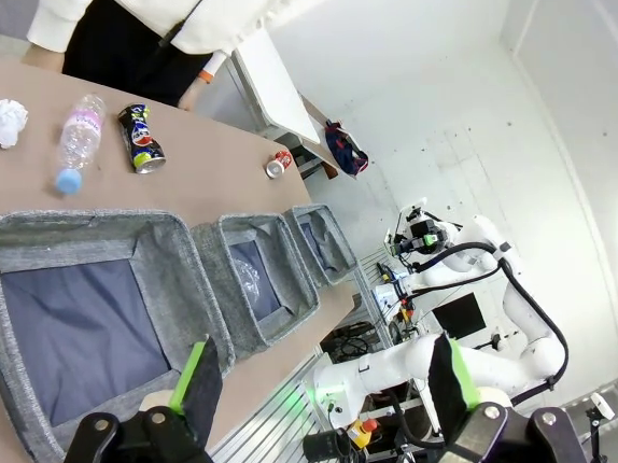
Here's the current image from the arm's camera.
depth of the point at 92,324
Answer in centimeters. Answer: 39.3
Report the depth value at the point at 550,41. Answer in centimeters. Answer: 248.0
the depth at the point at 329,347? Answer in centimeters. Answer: 233.6
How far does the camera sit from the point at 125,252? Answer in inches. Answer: 19.0
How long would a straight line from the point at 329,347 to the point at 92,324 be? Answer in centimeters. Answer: 207.1
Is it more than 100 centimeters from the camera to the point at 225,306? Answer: no
